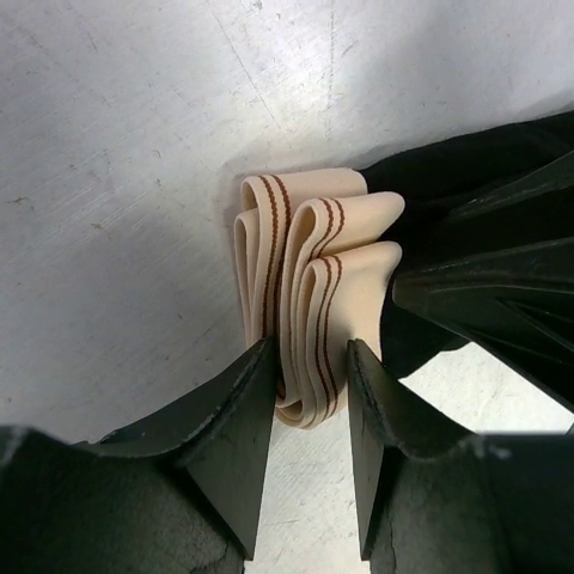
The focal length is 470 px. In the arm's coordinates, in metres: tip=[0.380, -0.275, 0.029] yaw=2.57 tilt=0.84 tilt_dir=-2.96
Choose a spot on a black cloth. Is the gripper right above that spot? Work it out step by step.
Black cloth: at (439, 176)
Where the gripper would land: (312, 346)
Offset right in the picture: about 0.059 m
Offset up in the picture: about 0.049 m
Picture right, in the arm's axes = (cos(yaw), sin(yaw)) = (cos(2.57), sin(2.57)) = (-0.841, 0.541)
Picture up, in the arm's axes = (-sin(yaw), cos(yaw)) = (-0.541, -0.841)
Move = offset right * picture right + offset up * picture up = 0.059 * (-0.841, 0.541) + 0.049 * (-0.541, -0.841) = (-0.076, -0.009) m
Goal = tip + move = (0.380, -0.275) + (-0.076, -0.009) = (0.304, -0.284) m
Length of the move = sqrt((-0.076)^2 + (-0.009)^2) = 0.077 m
Lined up (within 0.02 m)? 0.077 >= 0.02, so no
